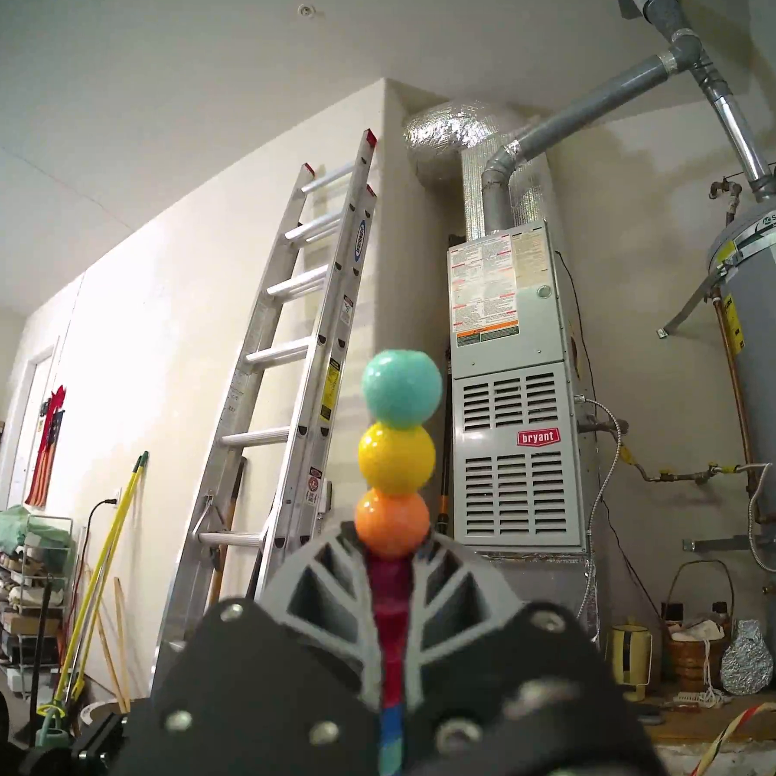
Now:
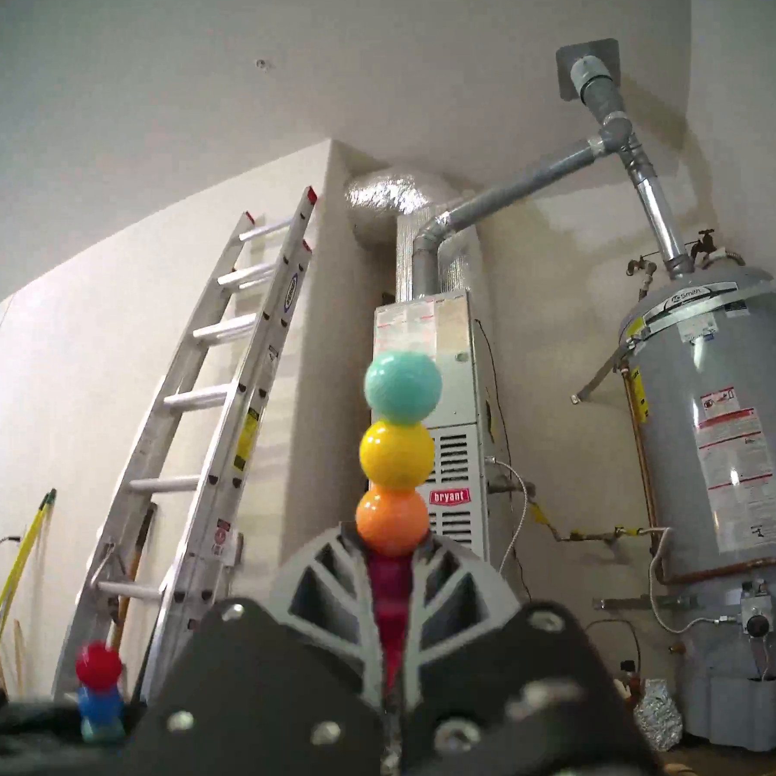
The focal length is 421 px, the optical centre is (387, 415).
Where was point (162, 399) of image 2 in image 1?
[245, 357]
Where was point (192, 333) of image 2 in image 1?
[266, 290]
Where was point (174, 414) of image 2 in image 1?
[257, 370]
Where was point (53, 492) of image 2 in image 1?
[146, 454]
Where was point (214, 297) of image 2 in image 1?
[283, 253]
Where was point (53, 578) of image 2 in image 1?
[152, 534]
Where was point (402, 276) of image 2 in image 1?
[472, 213]
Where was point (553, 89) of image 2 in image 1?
[613, 8]
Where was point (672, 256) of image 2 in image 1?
[757, 177]
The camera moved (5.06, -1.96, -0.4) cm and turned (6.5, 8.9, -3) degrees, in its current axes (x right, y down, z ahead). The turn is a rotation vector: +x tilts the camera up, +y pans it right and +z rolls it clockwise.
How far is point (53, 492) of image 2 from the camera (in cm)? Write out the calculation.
In image 1: (146, 454)
Lens distortion: too large to triangulate
Depth by eye ≈ 182.3 cm
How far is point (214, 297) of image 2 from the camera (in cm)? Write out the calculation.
In image 1: (283, 253)
Lens distortion: small
Without the rotation = (283, 253) rotated by (-6.5, -8.9, 3) degrees = (223, 292)
Parallax in x = 223 − 214 = 9 px, too small to triangulate
Depth by eye ≈ 169.0 cm
